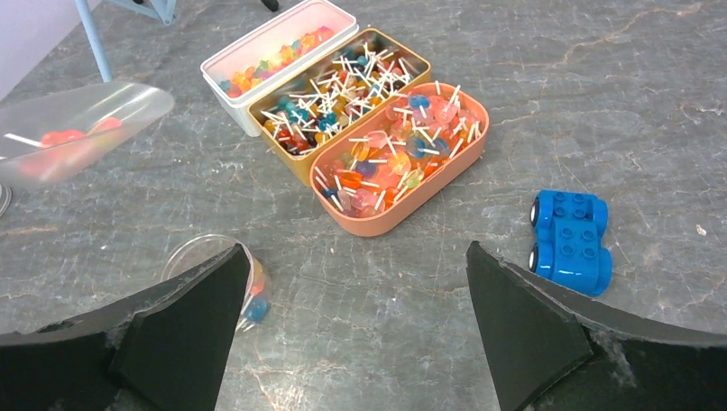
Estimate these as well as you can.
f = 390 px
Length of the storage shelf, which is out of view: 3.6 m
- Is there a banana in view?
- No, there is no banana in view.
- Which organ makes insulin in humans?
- The pancreas
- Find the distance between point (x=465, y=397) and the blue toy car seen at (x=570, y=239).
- 6.0 inches.
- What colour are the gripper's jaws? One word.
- Black
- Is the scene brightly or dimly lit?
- The scene is brightly and fairly evenly lit.
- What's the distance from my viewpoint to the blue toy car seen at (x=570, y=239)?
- 12.6 inches.
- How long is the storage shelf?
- The storage shelf is 3.6 m long.
